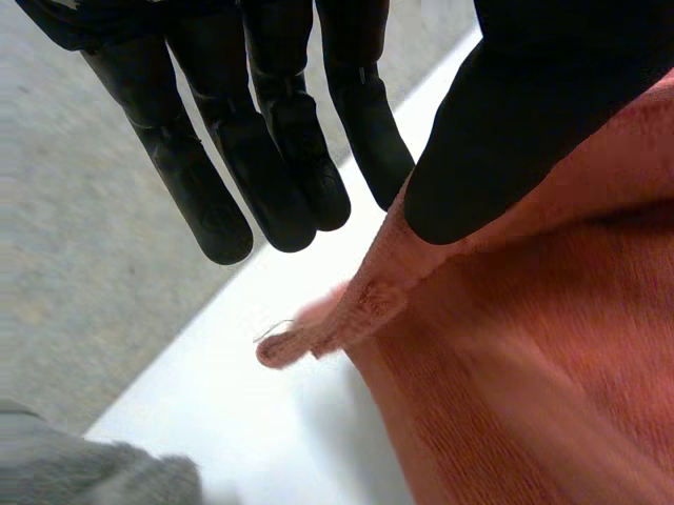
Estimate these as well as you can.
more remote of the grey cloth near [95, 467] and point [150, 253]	Point [150, 253]
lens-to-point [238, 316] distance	17.7 inches
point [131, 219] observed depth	20.1 inches
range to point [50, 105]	18.2 inches
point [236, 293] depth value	20.2 inches
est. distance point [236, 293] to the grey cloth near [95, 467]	12.9 inches
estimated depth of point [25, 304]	18.3 inches
